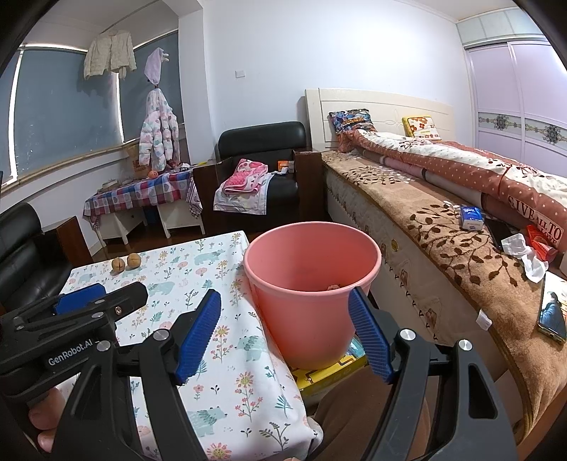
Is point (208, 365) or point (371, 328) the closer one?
point (371, 328)

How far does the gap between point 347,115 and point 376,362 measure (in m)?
2.018

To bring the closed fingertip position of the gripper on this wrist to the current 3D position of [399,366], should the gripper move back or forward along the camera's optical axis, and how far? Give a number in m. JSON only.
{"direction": "back", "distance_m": 0.070}

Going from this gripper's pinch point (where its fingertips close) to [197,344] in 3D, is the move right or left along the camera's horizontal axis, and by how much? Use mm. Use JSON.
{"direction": "left", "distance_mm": 38}

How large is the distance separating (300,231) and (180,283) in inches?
10.12

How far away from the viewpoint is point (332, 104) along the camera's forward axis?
171.4 centimetres

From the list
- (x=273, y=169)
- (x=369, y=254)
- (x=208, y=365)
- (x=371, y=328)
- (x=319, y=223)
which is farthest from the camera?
(x=273, y=169)

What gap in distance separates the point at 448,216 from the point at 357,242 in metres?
0.290

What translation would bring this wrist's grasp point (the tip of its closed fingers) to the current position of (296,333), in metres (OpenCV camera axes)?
(0.016, 0.115, 0.179)

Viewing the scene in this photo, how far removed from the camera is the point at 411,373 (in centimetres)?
5.3

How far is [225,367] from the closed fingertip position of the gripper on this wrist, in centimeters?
15.2

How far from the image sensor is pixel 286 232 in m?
0.442

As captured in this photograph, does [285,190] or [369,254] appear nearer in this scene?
[369,254]

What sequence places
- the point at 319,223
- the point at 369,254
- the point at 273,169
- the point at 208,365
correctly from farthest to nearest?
the point at 273,169
the point at 319,223
the point at 369,254
the point at 208,365

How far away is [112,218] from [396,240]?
7.152 feet

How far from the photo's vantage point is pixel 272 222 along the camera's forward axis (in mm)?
1553

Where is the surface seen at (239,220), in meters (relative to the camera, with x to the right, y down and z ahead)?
(-0.330, -0.097, 1.555)

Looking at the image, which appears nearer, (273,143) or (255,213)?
(255,213)

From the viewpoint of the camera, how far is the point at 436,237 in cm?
39.3

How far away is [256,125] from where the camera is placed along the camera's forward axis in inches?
75.61

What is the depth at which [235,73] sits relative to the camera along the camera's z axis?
168.4 centimetres

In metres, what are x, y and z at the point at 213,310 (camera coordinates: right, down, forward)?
(-0.036, 0.039, 0.102)

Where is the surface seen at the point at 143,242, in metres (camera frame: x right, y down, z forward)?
(-1.291, 0.078, 1.697)

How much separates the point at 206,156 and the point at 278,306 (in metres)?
2.024

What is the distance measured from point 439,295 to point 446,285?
1.43 inches

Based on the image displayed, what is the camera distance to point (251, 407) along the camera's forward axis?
0.158 m

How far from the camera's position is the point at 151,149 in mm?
1513
